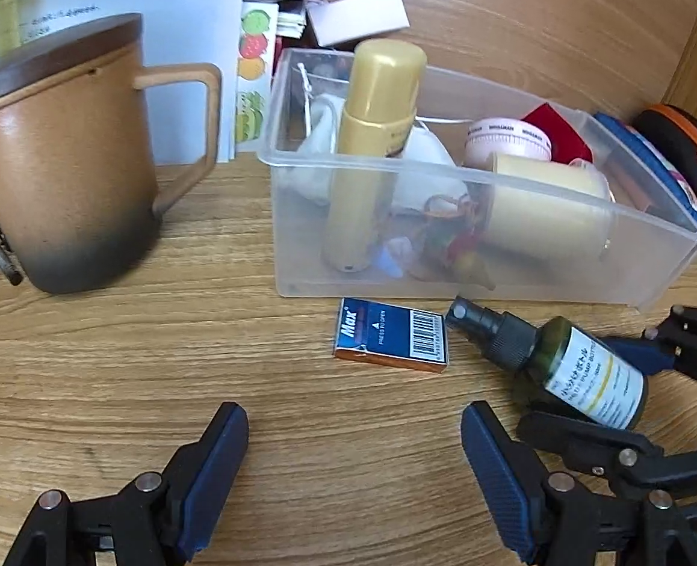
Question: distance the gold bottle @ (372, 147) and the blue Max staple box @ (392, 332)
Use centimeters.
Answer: 8 cm

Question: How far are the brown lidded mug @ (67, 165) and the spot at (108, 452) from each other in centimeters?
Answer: 11 cm

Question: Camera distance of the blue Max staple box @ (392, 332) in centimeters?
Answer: 15 cm

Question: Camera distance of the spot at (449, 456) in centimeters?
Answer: 13 cm

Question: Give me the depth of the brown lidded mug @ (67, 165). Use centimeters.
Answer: 10 cm

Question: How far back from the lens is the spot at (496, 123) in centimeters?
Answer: 21 cm

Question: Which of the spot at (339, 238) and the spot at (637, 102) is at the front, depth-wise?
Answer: the spot at (339, 238)

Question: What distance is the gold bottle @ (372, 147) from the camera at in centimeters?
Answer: 12 cm

